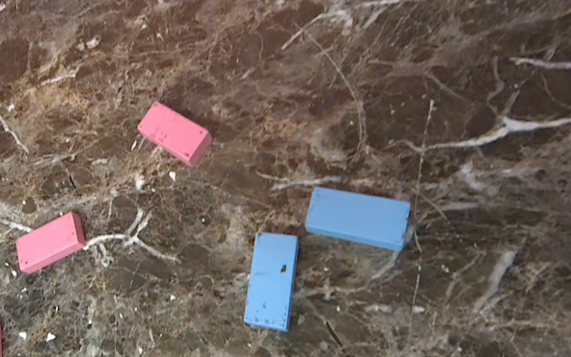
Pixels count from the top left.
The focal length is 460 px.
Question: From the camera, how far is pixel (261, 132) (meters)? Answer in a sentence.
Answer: Relative to the camera, pixel (261, 132) sits at a depth of 0.384 m.

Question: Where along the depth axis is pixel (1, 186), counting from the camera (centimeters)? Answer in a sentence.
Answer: Along the camera's viewing axis, pixel (1, 186) is 39.4 cm out.

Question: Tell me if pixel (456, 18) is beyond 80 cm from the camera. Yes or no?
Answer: no

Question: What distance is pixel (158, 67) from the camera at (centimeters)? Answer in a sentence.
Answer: In camera coordinates, pixel (158, 67) has a depth of 42.0 cm.

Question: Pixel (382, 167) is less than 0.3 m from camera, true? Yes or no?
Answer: no

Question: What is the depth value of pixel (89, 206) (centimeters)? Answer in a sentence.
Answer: Pixel (89, 206) has a depth from the camera of 37.6 cm.

